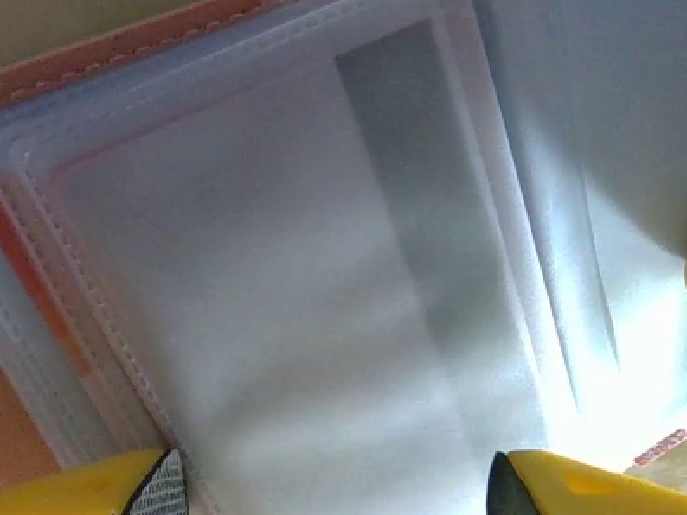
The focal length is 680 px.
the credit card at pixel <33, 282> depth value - 9 cm
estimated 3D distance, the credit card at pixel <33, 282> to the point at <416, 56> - 6 cm
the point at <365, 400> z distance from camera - 11 cm
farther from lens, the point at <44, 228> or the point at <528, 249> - the point at <528, 249>
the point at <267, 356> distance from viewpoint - 10 cm
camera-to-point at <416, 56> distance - 9 cm
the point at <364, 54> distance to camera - 9 cm
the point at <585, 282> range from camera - 12 cm
